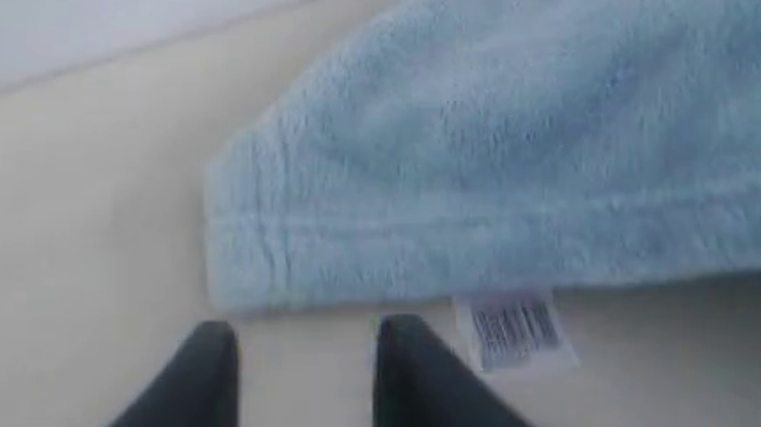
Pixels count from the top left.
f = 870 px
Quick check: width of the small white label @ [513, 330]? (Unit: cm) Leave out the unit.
2.8
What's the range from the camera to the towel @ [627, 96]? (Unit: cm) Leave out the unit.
23.1
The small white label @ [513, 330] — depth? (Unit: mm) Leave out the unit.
237
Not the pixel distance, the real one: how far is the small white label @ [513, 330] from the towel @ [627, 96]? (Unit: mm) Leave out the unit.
69
